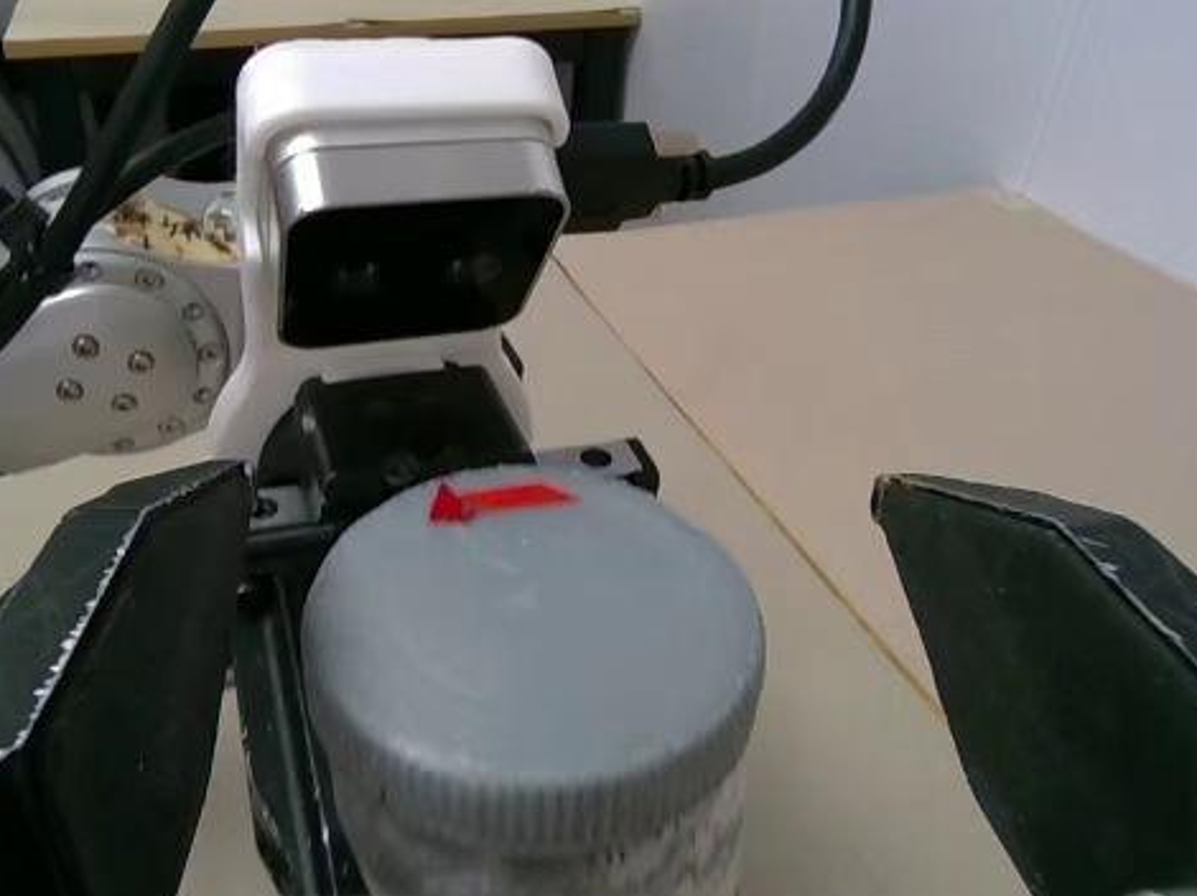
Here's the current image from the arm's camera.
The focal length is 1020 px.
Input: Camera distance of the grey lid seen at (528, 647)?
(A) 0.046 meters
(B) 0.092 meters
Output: (B) 0.092 meters
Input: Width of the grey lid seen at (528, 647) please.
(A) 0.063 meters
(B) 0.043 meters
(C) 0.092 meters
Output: (B) 0.043 meters
